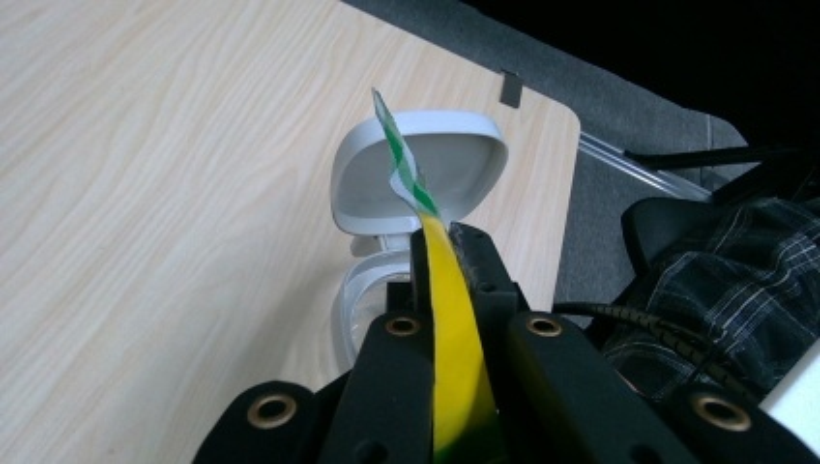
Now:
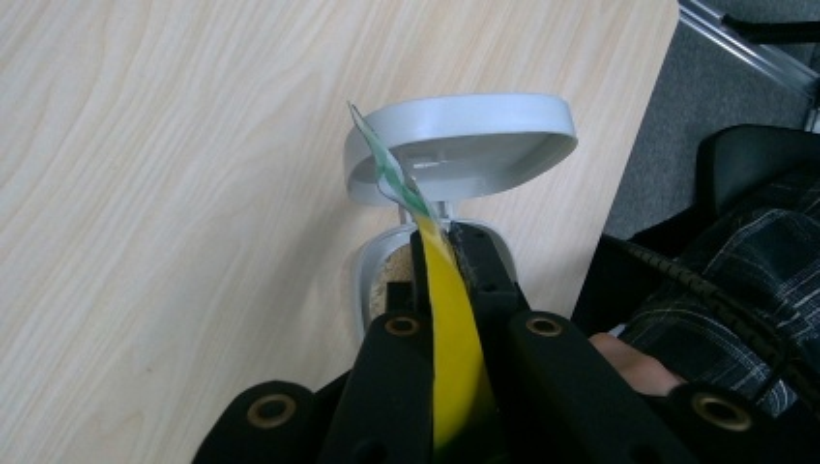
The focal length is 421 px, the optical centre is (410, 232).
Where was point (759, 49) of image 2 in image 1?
[658, 174]
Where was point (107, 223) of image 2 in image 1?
[89, 297]
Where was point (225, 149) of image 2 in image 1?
[210, 230]
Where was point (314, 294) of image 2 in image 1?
[292, 359]
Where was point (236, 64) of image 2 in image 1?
[225, 162]
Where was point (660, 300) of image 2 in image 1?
[616, 342]
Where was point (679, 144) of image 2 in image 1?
[616, 253]
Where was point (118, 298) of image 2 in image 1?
[89, 372]
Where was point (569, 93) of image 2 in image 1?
[506, 180]
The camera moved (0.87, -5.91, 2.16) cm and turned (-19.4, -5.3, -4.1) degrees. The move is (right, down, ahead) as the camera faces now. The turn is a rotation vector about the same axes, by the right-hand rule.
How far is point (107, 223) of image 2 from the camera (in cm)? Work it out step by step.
Same point in image 1: (89, 297)
Lens distortion: small
With the camera's turn undone = (89, 297) rotated by (19.4, 5.3, 4.1) degrees = (144, 133)
Disparity in y = 133 - 223 = -90 px
Pixels from centre = 133 - 232 = -99 px
Depth = (focal length · move down - pixels from centre · move ahead) / disparity = (421 · (-5.91) - (-99) · 2.16) / (-90) = (-2488.11 - (-213.84)) / (-90) = -2274.27 / (-90) = 25.3 cm
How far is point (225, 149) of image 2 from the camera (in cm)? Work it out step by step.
Same point in image 1: (210, 230)
Lens distortion: small
With the camera's turn undone = (210, 230) rotated by (19.4, 5.3, 4.1) degrees = (251, 71)
Disparity in y = 71 - 149 = -78 px
Pixels from centre = 71 - 232 = -161 px
Depth = (focal length · move down - pixels from centre · move ahead) / disparity = (421 · (-5.91) - (-161) · 2.16) / (-78) = (-2488.11 - (-347.76)) / (-78) = -2140.35 / (-78) = 27.4 cm
